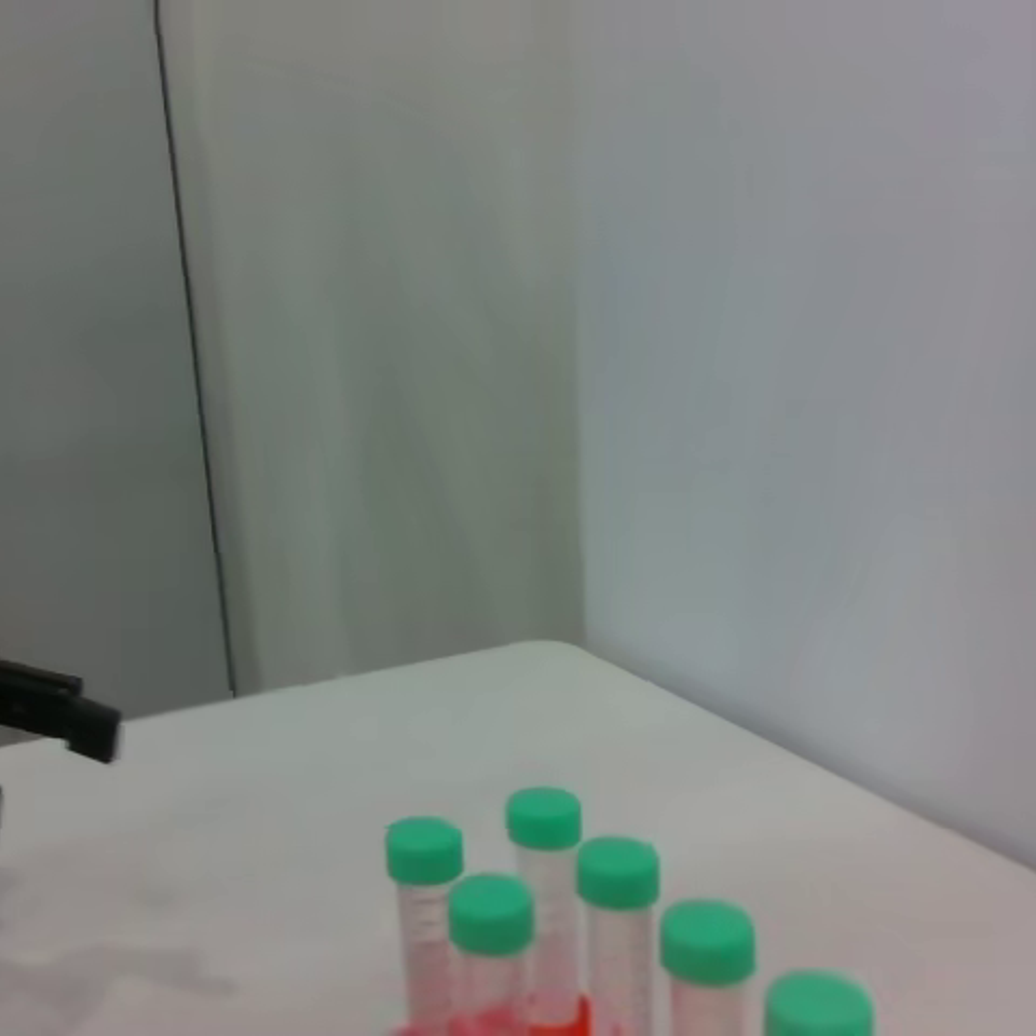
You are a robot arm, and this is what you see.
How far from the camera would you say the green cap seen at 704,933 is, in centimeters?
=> The depth is 30.4 cm.
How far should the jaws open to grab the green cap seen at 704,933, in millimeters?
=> About 22 mm across.
